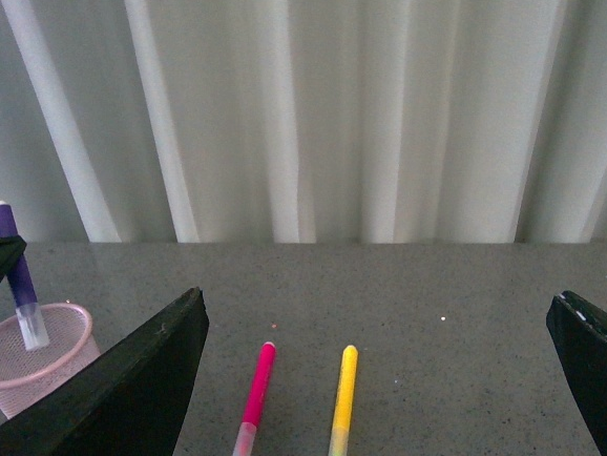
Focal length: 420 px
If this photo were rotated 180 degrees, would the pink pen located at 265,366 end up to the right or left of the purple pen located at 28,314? left
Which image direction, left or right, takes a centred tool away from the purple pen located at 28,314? right
